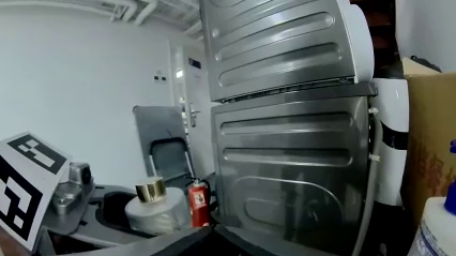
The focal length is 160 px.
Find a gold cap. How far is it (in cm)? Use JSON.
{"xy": [152, 191], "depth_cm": 14.9}
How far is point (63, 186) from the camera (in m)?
0.120
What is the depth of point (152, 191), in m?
0.149
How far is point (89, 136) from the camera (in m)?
1.353
